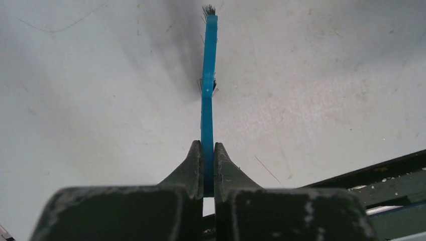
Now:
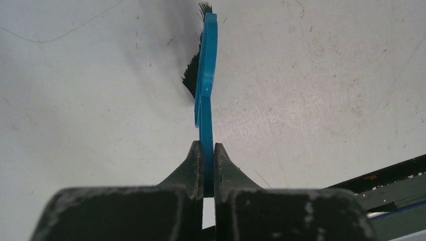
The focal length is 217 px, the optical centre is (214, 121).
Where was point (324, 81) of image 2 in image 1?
[325, 65]
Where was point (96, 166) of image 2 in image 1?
[103, 150]
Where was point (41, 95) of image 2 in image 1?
[53, 82]
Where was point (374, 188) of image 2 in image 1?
[384, 180]
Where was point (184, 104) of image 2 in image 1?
[184, 89]
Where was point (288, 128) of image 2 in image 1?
[289, 114]
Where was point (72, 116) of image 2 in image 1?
[81, 101]
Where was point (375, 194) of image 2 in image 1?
[385, 186]
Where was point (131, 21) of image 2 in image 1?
[133, 10]
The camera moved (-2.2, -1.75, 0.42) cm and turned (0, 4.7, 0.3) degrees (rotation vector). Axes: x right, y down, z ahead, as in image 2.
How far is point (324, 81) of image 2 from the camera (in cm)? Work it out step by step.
Same point in image 1: (325, 65)
Lens distortion: small
Corrected for the turn = (325, 65) rotated by (0, -4.7, -0.3) degrees = (303, 67)
Parallax in x = 303 − 324 = -21 px
Pixels from centre = 303 − 214 = 89 px
Depth = (focal length × move right − pixels from centre × move ahead) / parallax = (217 × (-2.2) − 89 × 0.42) / (-21) = (-477.4 − 37.38) / (-21) = -514.78 / (-21) = 24.5 cm
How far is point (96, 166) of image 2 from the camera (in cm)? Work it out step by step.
Same point in image 1: (103, 150)
Lens distortion: small
Corrected for the turn = (103, 150) rotated by (0, -4.7, -0.3) degrees = (80, 152)
Parallax in x = 80 − 96 = -16 px
Pixels from centre = 80 − 214 = -134 px
Depth = (focal length × move right − pixels from centre × move ahead) / parallax = (217 × (-2.2) − (-134) × 0.42) / (-16) = (-477.4 − (-56.28)) / (-16) = -421.12 / (-16) = 26.3 cm
